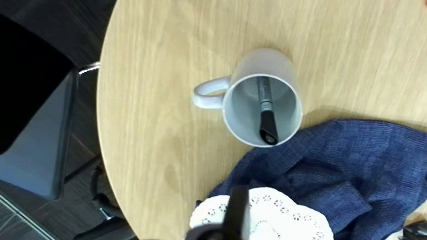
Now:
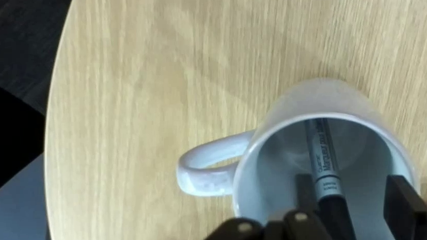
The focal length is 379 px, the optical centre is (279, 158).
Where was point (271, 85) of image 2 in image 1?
[238, 49]
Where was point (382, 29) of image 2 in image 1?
[300, 23]
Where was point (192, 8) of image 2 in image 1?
[194, 2]
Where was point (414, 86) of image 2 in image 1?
[317, 55]
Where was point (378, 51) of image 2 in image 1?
[298, 34]
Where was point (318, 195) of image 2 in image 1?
[261, 110]
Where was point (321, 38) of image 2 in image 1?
[267, 25]
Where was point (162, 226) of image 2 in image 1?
[170, 129]
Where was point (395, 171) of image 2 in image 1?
[296, 100]
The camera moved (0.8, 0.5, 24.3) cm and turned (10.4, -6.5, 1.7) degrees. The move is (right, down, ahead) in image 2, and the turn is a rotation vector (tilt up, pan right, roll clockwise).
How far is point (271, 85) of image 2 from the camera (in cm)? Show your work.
Same point in image 1: (238, 49)
Lens distortion: small
Corrected for the turn = (238, 49) rotated by (-10.4, 6.5, -1.7) degrees = (280, 122)
Parallax in y = 122 − 85 = 37 px
Pixels from centre = 122 − 158 = -36 px
Depth = (focal length × move down − pixels from centre × move ahead) / parallax = (379 × 0.5 − (-36) × 24.3) / 37 = (189.5 − (-874.8)) / 37 = 1064.3 / 37 = 28.8 cm
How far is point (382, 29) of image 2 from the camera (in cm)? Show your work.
Same point in image 1: (300, 23)
Lens distortion: small
Corrected for the turn = (300, 23) rotated by (-10.4, 6.5, -1.7) degrees = (339, 94)
Parallax in y = 94 − 29 = 65 px
Pixels from centre = 94 − 158 = -64 px
Depth = (focal length × move down − pixels from centre × move ahead) / parallax = (379 × 0.5 − (-64) × 24.3) / 65 = (189.5 − (-1555.2)) / 65 = 1744.7 / 65 = 26.8 cm
